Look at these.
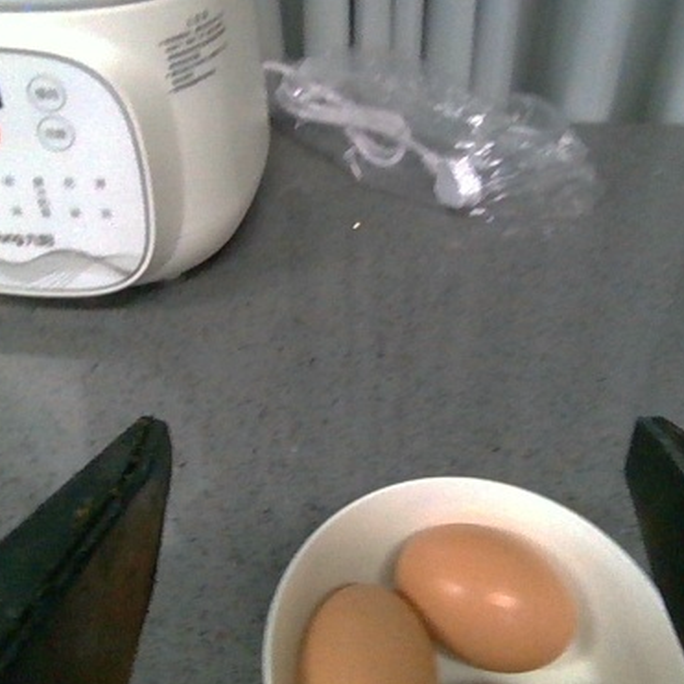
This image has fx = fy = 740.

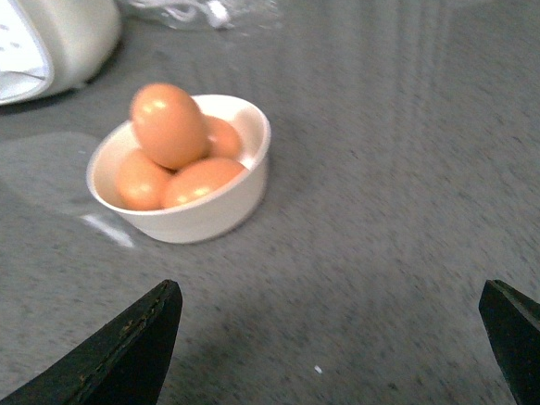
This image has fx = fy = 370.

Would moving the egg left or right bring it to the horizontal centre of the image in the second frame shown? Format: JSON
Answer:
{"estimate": "right"}
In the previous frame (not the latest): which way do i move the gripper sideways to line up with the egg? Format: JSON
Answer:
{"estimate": "right"}
